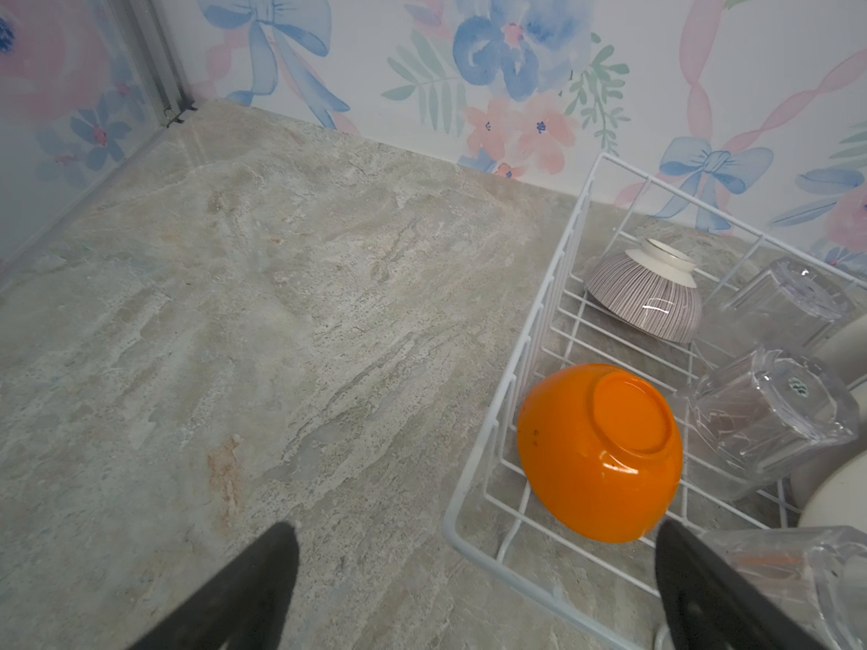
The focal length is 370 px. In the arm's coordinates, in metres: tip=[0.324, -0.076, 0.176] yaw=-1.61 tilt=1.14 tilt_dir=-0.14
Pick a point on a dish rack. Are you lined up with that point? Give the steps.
Dish rack: at (589, 580)
Where the gripper would land if lowered straight down: (413, 599)
Gap right in the image ≈ 0.117 m
Gap up in the image ≈ 0.011 m
Image right, in the arm's axes = (cos(yaw), sin(yaw)) = (cos(-1.61), sin(-1.61)) = (-0.039, -0.999)
Image up, in the arm's axes = (-sin(yaw), cos(yaw)) = (0.999, -0.039)
Move = gap right × image right + gap up × image up = 0.117 × (-0.039, -0.999) + 0.011 × (0.999, -0.039) = (0.006, -0.117) m
New position = tip + move = (0.324, -0.076) + (0.006, -0.117) = (0.330, -0.193) m
Distance to move = √(0.006² + (-0.117)²) = 0.117 m
Lined up (within 0.02 m)? 0.117 ≥ 0.02, so no
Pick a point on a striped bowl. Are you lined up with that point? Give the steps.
Striped bowl: at (641, 283)
Where the gripper would land if lowered straight down: (413, 599)
Gap right in the image ≈ 0.177 m
Gap up in the image ≈ 0.217 m
Image right, in the arm's axes = (cos(yaw), sin(yaw)) = (cos(-1.61), sin(-1.61)) = (-0.039, -0.999)
Image up, in the arm's axes = (-sin(yaw), cos(yaw)) = (0.999, -0.039)
Move = gap right × image right + gap up × image up = 0.177 × (-0.039, -0.999) + 0.217 × (0.999, -0.039) = (0.210, -0.185) m
New position = tip + move = (0.324, -0.076) + (0.210, -0.185) = (0.534, -0.261) m
Distance to move = √(0.210² + (-0.185)²) = 0.280 m
Lined up (within 0.02 m)? 0.280 ≥ 0.02, so no
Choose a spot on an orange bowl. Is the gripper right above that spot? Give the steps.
Orange bowl: at (600, 445)
Where the gripper would land if lowered straight down: (413, 599)
Gap right in the image ≈ 0.098 m
Gap up in the image ≈ 0.067 m
Image right, in the arm's axes = (cos(yaw), sin(yaw)) = (cos(-1.61), sin(-1.61)) = (-0.039, -0.999)
Image up, in the arm's axes = (-sin(yaw), cos(yaw)) = (0.999, -0.039)
Move = gap right × image right + gap up × image up = 0.098 × (-0.039, -0.999) + 0.067 × (0.999, -0.039) = (0.063, -0.101) m
New position = tip + move = (0.324, -0.076) + (0.063, -0.101) = (0.387, -0.177) m
Distance to move = √(0.063² + (-0.101)²) = 0.119 m
Lined up (within 0.02 m)? 0.119 ≥ 0.02, so no
